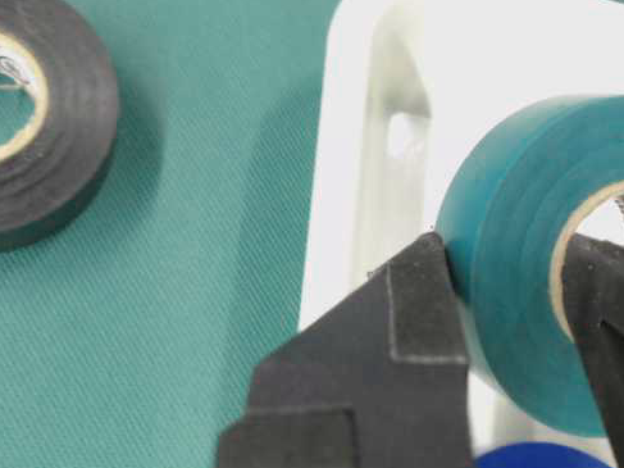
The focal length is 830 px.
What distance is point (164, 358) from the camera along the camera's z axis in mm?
223

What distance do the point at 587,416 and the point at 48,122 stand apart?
146 mm

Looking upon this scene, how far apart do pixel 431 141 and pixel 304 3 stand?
60 millimetres

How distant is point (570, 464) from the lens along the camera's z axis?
0.224 metres

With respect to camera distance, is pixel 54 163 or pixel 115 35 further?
pixel 115 35

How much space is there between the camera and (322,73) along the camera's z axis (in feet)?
0.850

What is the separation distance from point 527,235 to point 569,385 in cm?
3.0

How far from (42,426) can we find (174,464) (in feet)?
0.113

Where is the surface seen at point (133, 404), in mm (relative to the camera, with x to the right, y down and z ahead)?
(-46, 44, 218)

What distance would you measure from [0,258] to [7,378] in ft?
0.104

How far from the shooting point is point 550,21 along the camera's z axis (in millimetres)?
226

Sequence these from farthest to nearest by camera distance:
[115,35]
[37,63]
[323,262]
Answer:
[115,35], [37,63], [323,262]

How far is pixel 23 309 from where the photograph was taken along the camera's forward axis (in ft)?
0.717

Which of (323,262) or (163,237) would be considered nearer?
(323,262)

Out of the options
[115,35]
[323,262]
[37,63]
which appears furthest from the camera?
[115,35]

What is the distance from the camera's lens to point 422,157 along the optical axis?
256 mm

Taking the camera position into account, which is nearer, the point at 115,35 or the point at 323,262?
the point at 323,262

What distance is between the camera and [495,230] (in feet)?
0.483

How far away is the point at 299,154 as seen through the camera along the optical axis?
9.81 inches

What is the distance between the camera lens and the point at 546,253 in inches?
5.91

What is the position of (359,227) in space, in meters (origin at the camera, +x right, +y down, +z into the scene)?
(0.012, -0.002, 0.212)

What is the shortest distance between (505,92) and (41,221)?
0.460ft

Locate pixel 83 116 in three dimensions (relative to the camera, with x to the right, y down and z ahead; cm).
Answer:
(-5.9, -3.0, 21.6)
